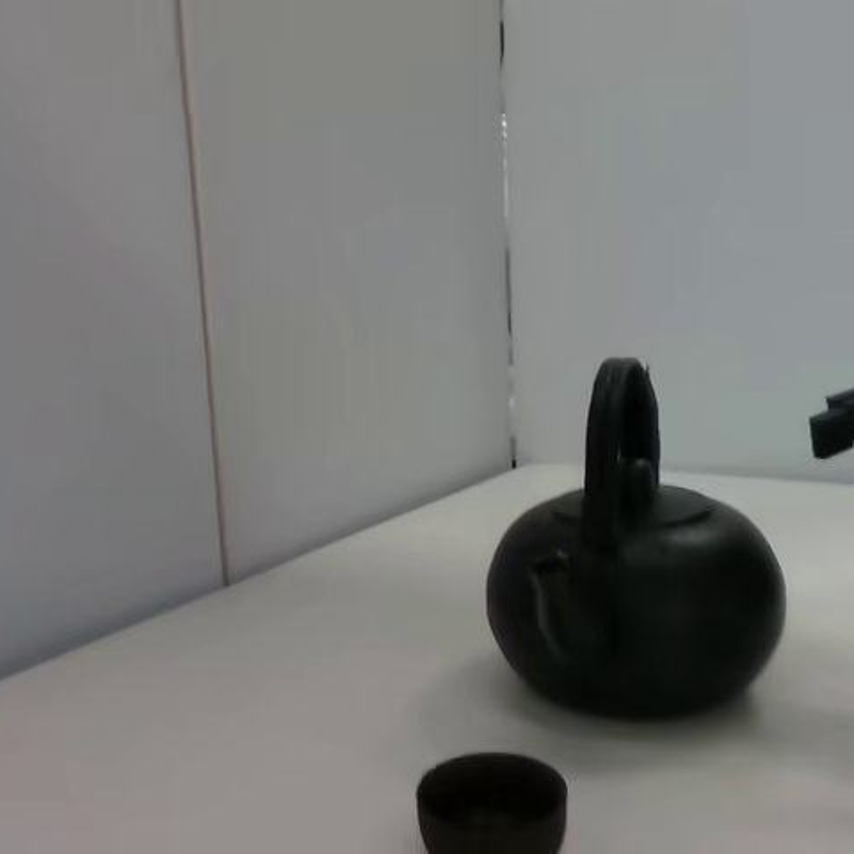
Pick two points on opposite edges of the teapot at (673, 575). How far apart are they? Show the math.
Actual size ≈ 11.7 cm
Endpoints: (543, 501), (778, 636)
Size in pixels = √((778 − 543)² + (636 − 501)²) = 271 px
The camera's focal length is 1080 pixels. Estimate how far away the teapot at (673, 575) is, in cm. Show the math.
Depth = focal length × actual size / size in pixels = 1080 × 11.7 / 271 = 46.6 cm
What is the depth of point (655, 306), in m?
0.928
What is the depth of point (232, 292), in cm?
69.4
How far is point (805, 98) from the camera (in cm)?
83.0
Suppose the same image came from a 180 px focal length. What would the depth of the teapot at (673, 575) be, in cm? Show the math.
Depth = focal length × actual size / size in pixels = 180 × 11.7 / 271 = 7.8 cm
